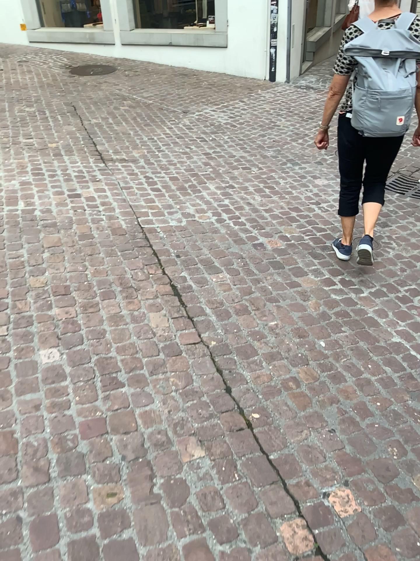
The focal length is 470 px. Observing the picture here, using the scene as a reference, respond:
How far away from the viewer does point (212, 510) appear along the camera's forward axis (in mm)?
1490

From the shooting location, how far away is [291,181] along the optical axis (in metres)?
3.94

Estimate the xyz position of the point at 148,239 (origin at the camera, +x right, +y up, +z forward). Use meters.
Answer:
(-0.38, 0.23, 2.96)

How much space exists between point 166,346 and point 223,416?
46 centimetres

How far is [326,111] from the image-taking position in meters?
2.50

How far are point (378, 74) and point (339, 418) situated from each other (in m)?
1.56

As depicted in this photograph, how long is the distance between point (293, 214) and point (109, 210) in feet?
4.34

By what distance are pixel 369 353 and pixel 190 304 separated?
2.99 feet

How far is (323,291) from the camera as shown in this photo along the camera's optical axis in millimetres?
2621

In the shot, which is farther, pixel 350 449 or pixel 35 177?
pixel 35 177

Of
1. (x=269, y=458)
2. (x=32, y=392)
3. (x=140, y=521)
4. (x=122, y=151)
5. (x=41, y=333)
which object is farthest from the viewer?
(x=122, y=151)

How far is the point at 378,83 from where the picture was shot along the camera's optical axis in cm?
217

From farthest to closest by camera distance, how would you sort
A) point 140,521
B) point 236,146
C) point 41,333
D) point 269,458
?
point 236,146 → point 41,333 → point 269,458 → point 140,521

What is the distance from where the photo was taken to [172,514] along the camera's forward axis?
1.47 meters

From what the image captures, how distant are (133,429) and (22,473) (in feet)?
1.30

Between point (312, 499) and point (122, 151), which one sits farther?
point (122, 151)

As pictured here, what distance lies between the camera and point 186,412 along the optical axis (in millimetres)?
1825

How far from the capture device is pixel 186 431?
1746mm

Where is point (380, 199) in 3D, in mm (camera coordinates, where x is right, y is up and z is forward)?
(1038, 453, 2816)

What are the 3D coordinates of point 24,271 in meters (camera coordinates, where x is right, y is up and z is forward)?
(-1.00, 0.01, 2.53)

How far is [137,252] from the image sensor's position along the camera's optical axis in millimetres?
2812

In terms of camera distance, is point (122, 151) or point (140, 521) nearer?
point (140, 521)

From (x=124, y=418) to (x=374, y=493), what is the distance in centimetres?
93
